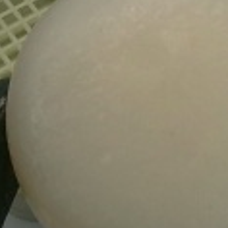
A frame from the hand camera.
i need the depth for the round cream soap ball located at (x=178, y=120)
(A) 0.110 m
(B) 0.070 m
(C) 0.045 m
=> B
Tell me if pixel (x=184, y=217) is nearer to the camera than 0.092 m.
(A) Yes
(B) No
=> A
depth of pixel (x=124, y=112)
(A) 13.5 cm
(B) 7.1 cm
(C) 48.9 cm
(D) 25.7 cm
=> B
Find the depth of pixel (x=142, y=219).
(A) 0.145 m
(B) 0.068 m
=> B
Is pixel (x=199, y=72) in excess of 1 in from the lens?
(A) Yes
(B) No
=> A
